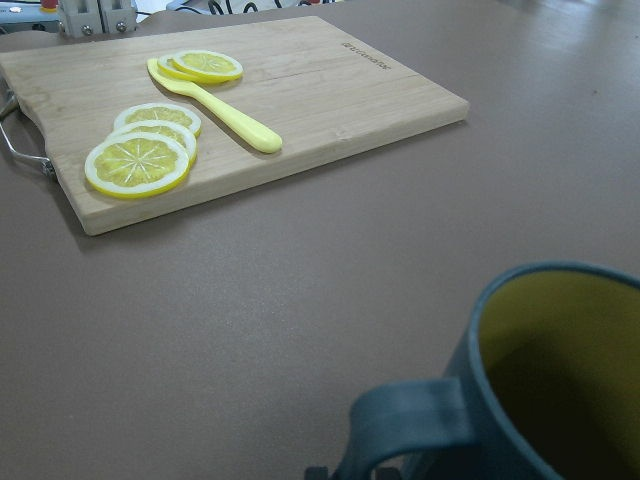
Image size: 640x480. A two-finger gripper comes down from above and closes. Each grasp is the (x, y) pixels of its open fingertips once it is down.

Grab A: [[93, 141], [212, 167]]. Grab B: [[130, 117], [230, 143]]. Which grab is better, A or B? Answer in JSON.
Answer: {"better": "A", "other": "slips"}

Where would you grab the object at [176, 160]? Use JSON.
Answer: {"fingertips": [[80, 154], [211, 168]]}

